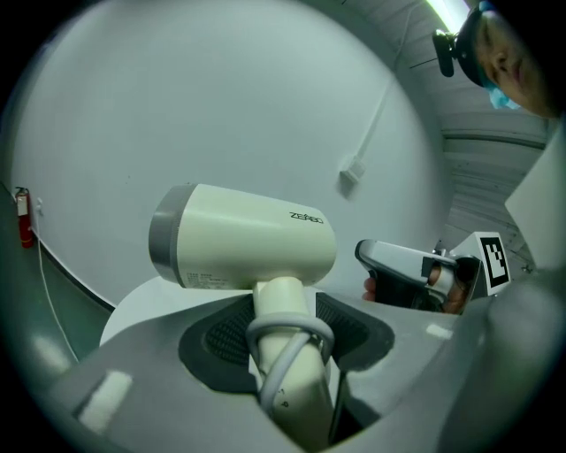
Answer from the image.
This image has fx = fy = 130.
(1) Not the pixel distance, the real one: how far is the surface at 256,217 from the surface at 279,140? In centimetres, please. Digits only.
Solution: 43.5
(2) ok so the surface at 166,212 and the surface at 178,165, which one is further away from the camera in this shot
Solution: surface at 178,165
(3) what's the gap in depth from the surface at 256,217 to the surface at 233,150
In centimetres, please. Digits only.
Solution: 30.1
(4) How far does the surface at 275,108 lie from the point of view of this shot? In centimetres, please. Digits only.
Solution: 36.5
(5) farther from camera: the surface at 279,140 than the surface at 312,271?
Solution: yes
